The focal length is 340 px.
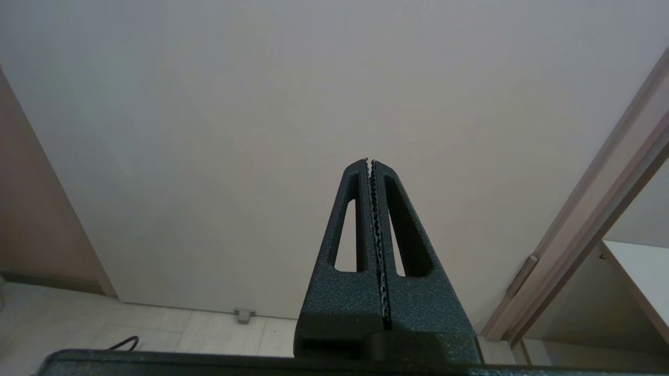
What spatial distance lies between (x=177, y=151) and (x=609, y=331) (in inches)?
38.21

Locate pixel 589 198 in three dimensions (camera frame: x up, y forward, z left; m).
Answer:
(-0.014, 0.539, -0.412)

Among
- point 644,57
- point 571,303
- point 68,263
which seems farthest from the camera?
point 68,263

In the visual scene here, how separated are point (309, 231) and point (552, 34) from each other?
0.479 meters

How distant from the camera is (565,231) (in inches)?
23.03

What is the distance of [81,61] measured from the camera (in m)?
0.485

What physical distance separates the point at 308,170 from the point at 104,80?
0.333 metres

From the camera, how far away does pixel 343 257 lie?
684 mm

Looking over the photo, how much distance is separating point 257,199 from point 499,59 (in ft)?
1.434

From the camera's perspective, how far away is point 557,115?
0.473m

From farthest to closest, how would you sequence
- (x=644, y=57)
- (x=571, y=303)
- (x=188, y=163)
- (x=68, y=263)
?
(x=68, y=263), (x=571, y=303), (x=188, y=163), (x=644, y=57)

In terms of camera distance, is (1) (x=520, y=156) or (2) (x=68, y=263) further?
(2) (x=68, y=263)

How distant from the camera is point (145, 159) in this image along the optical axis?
22.74 inches

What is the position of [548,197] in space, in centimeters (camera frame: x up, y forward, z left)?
(-1.2, 55.8, -35.5)

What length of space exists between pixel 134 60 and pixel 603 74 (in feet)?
2.099

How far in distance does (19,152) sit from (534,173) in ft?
3.055

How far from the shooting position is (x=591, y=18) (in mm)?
398

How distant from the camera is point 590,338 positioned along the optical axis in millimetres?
765

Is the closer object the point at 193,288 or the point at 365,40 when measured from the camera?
the point at 365,40

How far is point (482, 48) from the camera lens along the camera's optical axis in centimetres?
42.9

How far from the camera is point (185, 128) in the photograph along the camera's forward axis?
1.752 ft

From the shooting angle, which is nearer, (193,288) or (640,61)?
(640,61)

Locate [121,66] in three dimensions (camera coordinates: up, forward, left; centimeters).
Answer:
(17.9, 48.4, 30.9)
